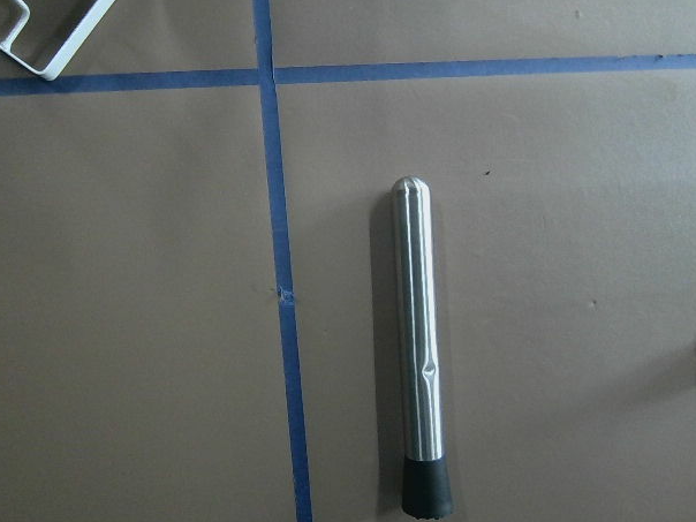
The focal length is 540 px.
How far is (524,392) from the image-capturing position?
1.187 feet

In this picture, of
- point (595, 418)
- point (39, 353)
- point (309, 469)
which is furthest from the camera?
point (595, 418)

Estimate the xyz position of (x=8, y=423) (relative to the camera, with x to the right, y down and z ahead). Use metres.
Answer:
(-0.199, 0.095, 0.311)

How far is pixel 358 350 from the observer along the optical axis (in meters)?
0.343

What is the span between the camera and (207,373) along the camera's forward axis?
328 mm

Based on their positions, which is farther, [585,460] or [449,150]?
[585,460]

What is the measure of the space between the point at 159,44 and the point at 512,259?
257mm

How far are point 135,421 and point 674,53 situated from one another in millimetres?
427

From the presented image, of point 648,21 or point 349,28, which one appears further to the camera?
point 648,21

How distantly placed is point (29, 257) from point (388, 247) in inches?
8.42

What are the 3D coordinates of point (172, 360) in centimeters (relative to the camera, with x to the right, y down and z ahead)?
(-10.7, 6.0, 32.4)

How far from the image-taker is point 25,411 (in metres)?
0.312

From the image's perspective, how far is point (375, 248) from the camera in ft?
1.119

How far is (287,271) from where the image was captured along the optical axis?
33.3 centimetres

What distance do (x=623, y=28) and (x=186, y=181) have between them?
0.999 ft

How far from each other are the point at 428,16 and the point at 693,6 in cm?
18.9

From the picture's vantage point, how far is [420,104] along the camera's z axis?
1.117 feet

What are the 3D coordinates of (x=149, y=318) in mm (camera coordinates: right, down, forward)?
(-119, 35, 321)

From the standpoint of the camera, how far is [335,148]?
33.4cm

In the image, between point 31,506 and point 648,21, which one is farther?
point 648,21

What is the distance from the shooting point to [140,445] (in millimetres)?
323

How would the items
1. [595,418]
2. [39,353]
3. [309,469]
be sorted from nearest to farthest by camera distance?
[39,353] → [309,469] → [595,418]

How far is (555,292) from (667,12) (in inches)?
8.08
